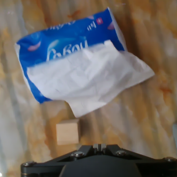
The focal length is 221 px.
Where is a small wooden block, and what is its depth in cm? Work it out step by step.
Location: (68, 132)
Edges: (68, 119), (70, 144)
Apparent size = √((70 − 68)² + (144 − 119)²) = 25 px
True size ≈ 3.5 cm
Distance from the camera = focal length × true size ÷ apparent size = 221 × 3.5 ÷ 25 = 30.9 cm
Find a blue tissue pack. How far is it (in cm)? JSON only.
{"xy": [72, 58], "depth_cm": 28.4}
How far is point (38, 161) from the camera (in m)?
0.35
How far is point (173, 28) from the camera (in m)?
0.34
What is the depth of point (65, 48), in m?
0.28
